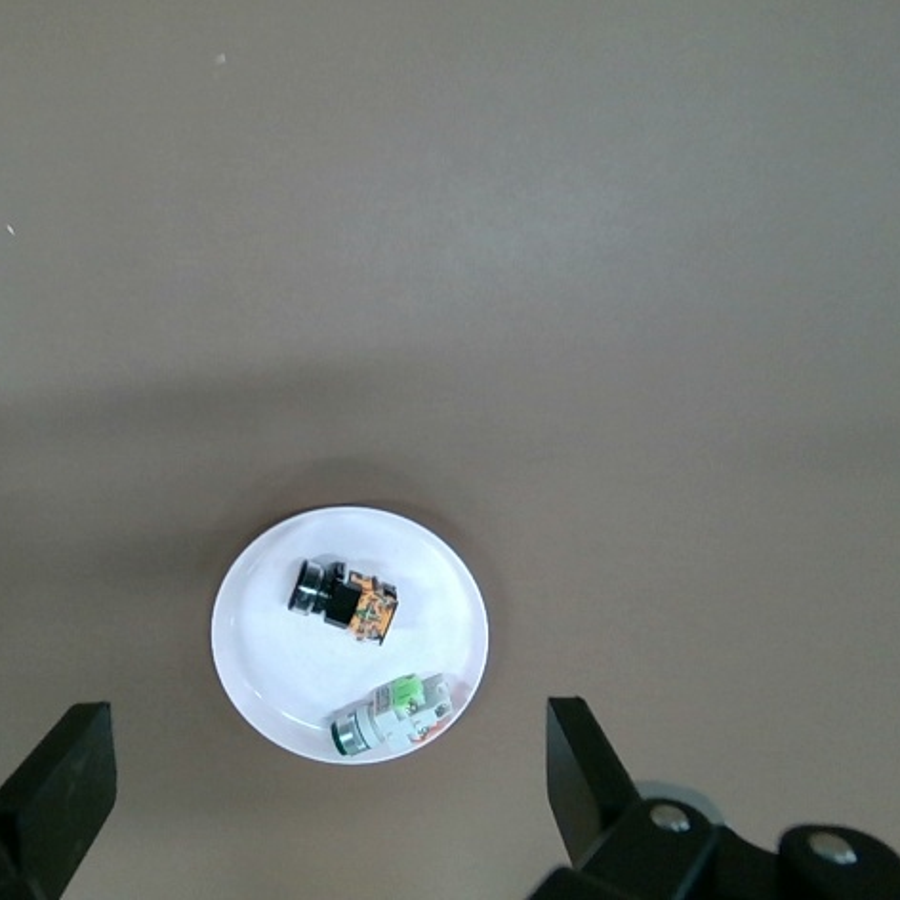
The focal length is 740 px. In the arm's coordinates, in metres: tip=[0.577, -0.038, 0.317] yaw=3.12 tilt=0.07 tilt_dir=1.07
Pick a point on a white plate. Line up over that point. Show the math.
White plate: at (290, 670)
Spot straight below the gripper: (372, 447)
Error right in the image ≈ -0.058 m
Error up in the image ≈ -0.154 m
Image right, in the arm's axes = (cos(yaw), sin(yaw)) = (cos(3.12), sin(3.12)) = (-1.000, 0.022)
Image up, in the arm's axes = (-sin(yaw), cos(yaw)) = (-0.022, -1.000)
Move = error right × image right + error up × image up = -0.058 × (-1.000, 0.022) + (-0.154) × (-0.022, -1.000) = (0.061, 0.153) m
New position = tip + move = (0.577, -0.038) + (0.061, 0.153) = (0.638, 0.115) m
Distance to move = √(0.061² + 0.153²) = 0.165 m
Lined up to begin with (within 0.02 m)? 0.165 ≥ 0.02, so no
